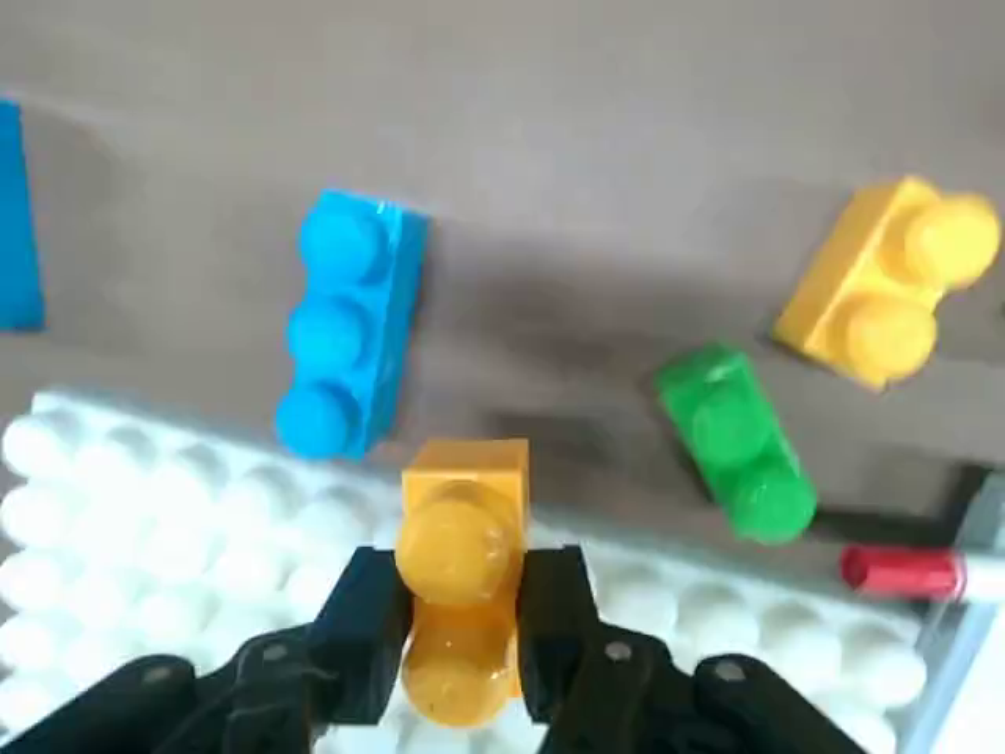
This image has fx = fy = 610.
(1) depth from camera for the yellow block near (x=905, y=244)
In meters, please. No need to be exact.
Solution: 0.18 m
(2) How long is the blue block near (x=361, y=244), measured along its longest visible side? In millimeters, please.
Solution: 90 mm
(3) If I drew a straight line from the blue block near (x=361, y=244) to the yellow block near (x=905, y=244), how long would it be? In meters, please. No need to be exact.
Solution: 0.17 m
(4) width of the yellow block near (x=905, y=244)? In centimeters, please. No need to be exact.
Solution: 5 cm
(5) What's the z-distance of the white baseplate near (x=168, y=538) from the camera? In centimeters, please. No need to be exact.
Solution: 25 cm
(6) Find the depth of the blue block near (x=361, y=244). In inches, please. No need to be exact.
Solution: 8 in
